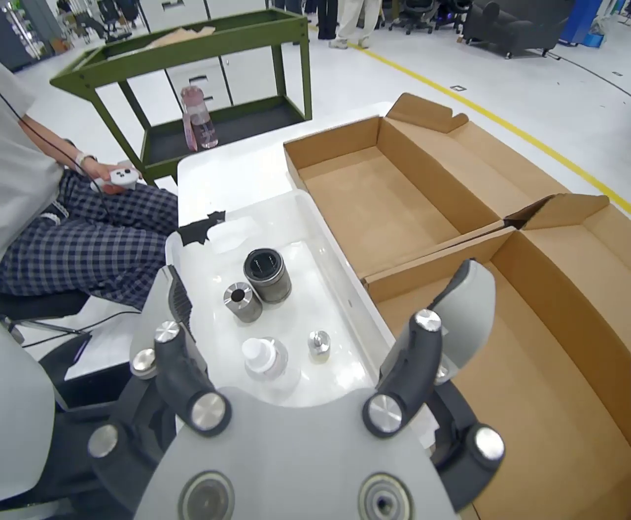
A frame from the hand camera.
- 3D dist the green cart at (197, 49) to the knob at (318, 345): 82cm
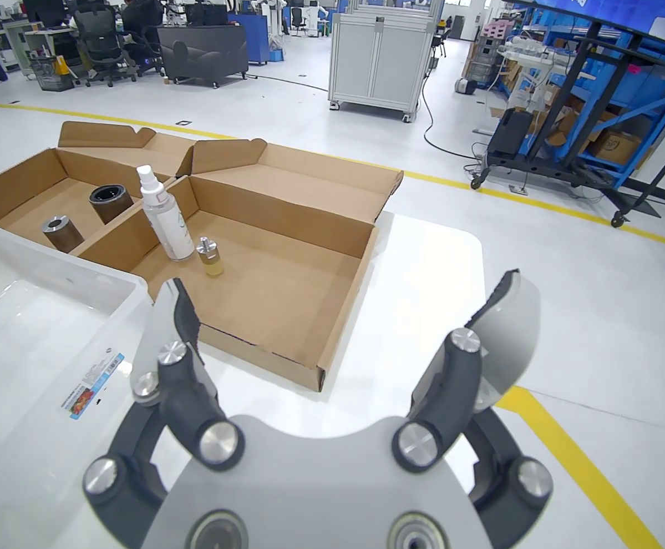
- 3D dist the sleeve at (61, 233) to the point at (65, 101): 401cm
